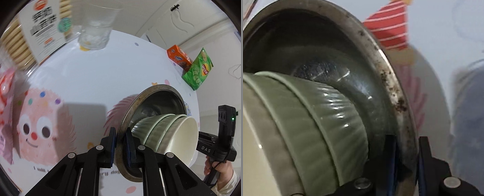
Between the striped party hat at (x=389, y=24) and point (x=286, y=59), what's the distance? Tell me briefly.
I get 9.4 cm.
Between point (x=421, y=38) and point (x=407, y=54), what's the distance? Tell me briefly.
I get 1.7 cm.
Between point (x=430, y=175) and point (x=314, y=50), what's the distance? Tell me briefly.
I get 12.1 cm.
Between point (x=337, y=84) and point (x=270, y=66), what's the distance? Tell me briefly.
I get 7.0 cm.
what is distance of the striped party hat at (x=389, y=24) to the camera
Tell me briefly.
17.5 cm from the camera.
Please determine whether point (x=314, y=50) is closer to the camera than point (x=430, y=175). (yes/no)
No.
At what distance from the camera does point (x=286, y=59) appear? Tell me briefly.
Somewhere near 16.9 cm.
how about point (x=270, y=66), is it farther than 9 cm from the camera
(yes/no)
Yes.
